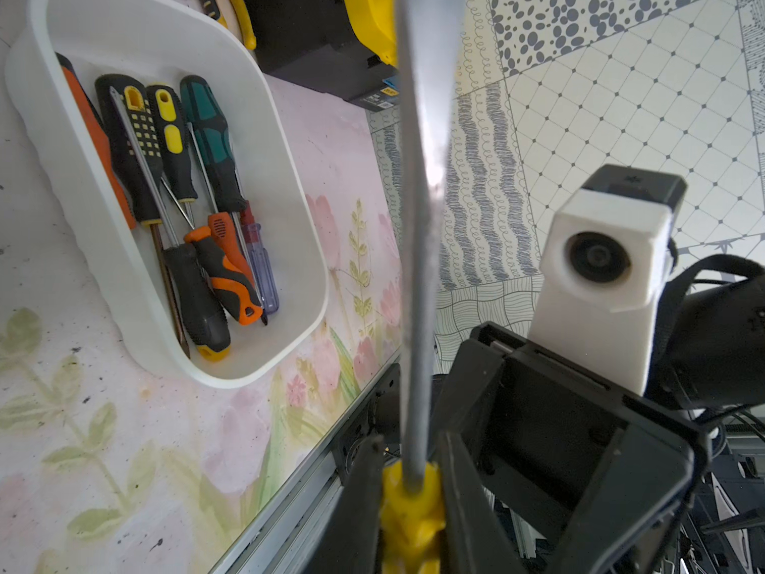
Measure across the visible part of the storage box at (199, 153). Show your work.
True size ≈ 16.8 cm
Edges: (65, 215), (278, 118)
Apparent size = √((278 − 65)² + (215 − 118)²) = 234 px
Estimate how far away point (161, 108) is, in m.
0.254
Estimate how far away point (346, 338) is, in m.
0.466
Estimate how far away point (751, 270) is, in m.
0.174
